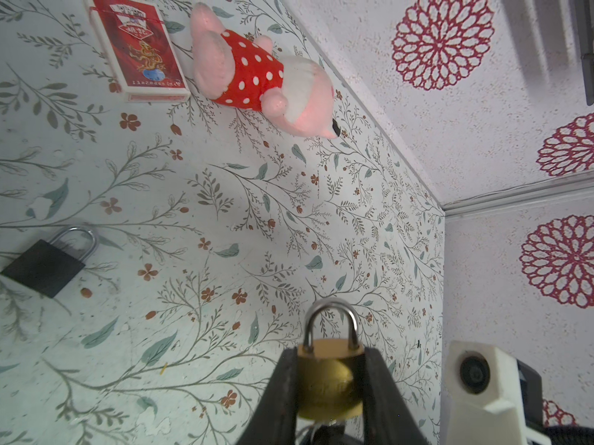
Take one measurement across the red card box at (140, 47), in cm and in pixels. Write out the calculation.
True span ≈ 6.3 cm
Edge pixels: (109, 60), (168, 37)
Span in pixels = √((168 − 109)² + (60 − 37)²) = 63 px
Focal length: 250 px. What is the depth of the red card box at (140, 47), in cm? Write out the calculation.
Distance = focal length × true span / span in pixels = 250 × 6.3 / 63 = 25.0 cm
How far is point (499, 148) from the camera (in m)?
0.61
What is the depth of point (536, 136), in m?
0.56
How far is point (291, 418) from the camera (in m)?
0.06
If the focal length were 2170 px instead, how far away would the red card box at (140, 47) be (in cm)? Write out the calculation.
Distance = focal length × true span / span in pixels = 2170 × 6.3 / 63 = 217.0 cm
